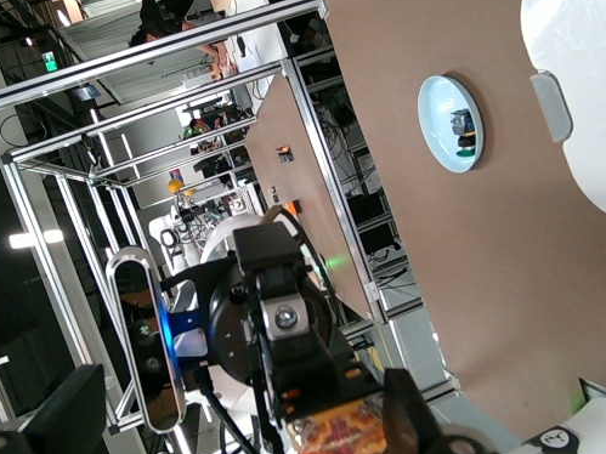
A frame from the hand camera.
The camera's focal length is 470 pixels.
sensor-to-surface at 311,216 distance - 2525 mm
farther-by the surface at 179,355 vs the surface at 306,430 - 175 mm
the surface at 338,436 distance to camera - 142 mm
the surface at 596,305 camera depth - 701 mm
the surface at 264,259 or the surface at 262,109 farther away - the surface at 262,109
